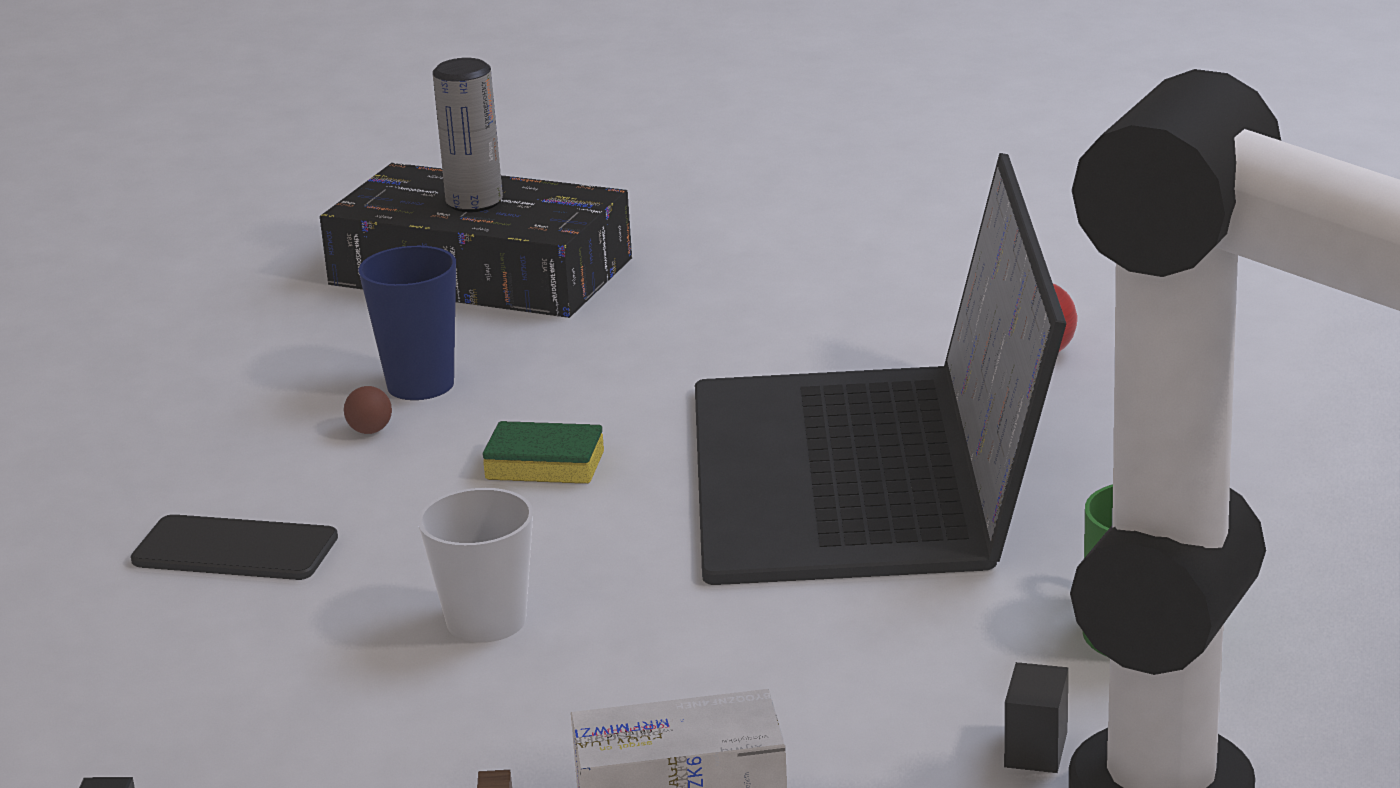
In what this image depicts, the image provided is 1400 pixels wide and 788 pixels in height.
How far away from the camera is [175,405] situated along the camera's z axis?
2.191 meters

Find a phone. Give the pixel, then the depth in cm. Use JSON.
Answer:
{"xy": [235, 547], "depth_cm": 195.1}

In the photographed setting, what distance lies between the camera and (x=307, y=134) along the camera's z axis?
275.8 cm

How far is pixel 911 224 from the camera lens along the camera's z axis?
2.458 meters

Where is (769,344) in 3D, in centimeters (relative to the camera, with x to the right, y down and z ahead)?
(6.1, -4.3, 223.9)

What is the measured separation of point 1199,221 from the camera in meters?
1.367

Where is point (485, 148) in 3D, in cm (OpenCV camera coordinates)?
(-19.5, -22.4, 233.0)

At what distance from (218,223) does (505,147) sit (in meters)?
0.324

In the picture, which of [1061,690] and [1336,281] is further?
[1061,690]

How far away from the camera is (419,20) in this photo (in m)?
3.085

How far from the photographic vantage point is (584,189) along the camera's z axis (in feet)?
7.847

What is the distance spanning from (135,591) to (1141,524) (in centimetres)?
80.8

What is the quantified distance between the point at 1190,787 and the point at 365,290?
2.889 feet

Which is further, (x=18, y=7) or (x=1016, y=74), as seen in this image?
(x=18, y=7)

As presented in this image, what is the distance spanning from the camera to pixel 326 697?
5.823 ft

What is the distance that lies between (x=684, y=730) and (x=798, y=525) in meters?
0.374

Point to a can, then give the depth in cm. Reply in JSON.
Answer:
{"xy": [467, 134], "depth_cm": 231.7}

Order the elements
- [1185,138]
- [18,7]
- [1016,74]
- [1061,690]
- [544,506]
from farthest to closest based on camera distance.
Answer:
[18,7] > [1016,74] > [544,506] > [1061,690] > [1185,138]

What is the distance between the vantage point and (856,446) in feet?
6.678
